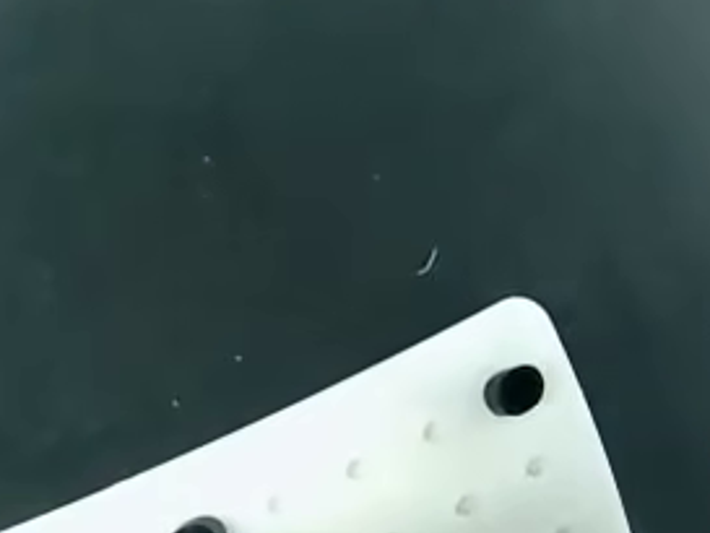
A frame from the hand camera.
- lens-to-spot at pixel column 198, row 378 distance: 5.1 in
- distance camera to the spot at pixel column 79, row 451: 4.8 in
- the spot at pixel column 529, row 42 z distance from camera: 6.6 in
